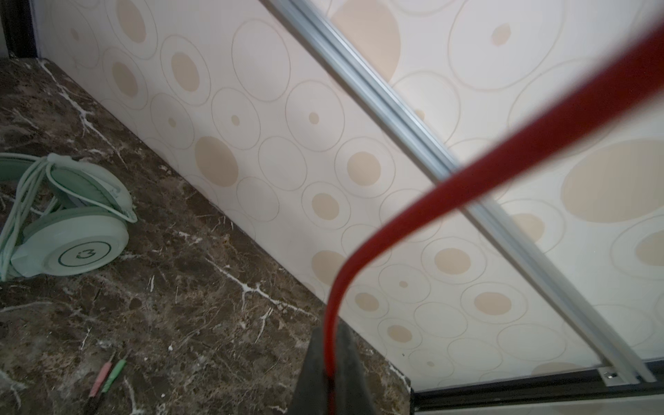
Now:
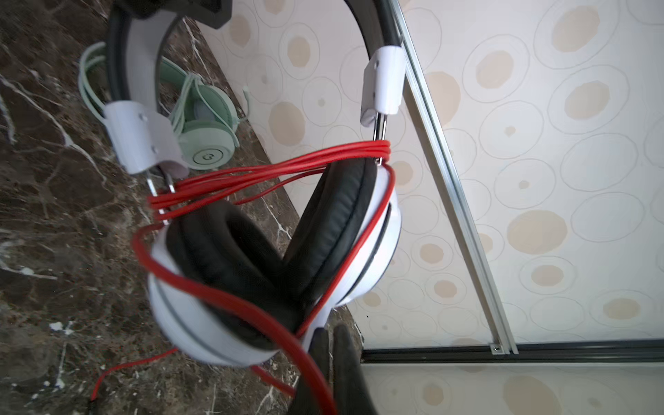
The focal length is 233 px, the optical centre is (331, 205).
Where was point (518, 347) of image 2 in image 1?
[649, 367]
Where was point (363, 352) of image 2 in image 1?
[413, 397]
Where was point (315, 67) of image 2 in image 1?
[209, 81]
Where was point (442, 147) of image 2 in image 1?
[396, 112]
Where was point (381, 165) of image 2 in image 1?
moved
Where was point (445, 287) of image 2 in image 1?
[491, 300]
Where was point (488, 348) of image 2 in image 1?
[595, 374]
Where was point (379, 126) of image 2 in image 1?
moved
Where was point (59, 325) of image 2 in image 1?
out of view
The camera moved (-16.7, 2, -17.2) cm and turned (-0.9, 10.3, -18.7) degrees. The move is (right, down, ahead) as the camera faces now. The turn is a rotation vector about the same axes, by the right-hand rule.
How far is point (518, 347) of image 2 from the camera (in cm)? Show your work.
Same point in image 1: (649, 367)
Lens distortion: small, but non-square pixels can throw off triangulation
Depth ≈ 63.3 cm
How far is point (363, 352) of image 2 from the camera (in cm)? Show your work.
Same point in image 1: (413, 397)
Lens distortion: small, but non-square pixels can throw off triangulation
Depth ≈ 83.1 cm
